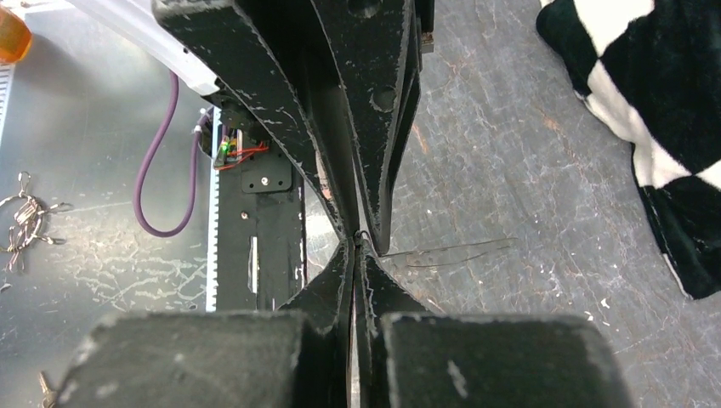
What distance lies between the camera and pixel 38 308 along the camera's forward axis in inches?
19.06

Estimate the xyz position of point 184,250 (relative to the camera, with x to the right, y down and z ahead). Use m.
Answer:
(-0.231, 0.059, 0.484)

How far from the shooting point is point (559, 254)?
0.44m

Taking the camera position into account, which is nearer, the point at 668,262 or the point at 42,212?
the point at 668,262

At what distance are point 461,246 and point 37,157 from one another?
619 mm

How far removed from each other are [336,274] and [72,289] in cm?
54.2

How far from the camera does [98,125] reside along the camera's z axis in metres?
0.54

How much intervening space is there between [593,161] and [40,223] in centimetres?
74.8

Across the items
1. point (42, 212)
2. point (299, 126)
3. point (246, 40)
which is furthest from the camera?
point (42, 212)

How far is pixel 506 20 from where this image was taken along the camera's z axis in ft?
1.71

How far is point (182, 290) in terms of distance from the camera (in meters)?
0.47

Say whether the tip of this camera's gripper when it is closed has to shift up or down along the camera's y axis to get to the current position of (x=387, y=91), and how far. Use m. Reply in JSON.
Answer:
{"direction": "up", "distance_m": 0.049}

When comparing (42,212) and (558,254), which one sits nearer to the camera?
(558,254)

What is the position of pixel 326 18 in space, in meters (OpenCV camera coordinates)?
(-0.007, -0.043, 0.084)

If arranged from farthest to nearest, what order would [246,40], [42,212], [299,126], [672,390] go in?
1. [42,212]
2. [672,390]
3. [299,126]
4. [246,40]

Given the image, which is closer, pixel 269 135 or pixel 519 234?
pixel 519 234

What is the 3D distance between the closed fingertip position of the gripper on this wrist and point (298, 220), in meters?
0.34

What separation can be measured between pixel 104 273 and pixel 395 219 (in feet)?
1.29

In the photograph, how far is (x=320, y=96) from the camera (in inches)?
4.47

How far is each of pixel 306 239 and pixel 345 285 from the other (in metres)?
0.39

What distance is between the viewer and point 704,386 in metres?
0.39

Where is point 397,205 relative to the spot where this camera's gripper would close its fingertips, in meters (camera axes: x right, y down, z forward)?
(0.051, -0.017, 0.324)

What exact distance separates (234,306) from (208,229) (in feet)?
0.35

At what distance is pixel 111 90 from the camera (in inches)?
21.89

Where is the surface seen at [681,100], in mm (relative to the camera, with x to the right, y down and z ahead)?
(310, -100, 350)

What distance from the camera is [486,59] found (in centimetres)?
51.0

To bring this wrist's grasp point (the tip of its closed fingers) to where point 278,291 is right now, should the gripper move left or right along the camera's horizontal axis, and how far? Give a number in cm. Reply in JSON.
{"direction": "left", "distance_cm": 9.9}
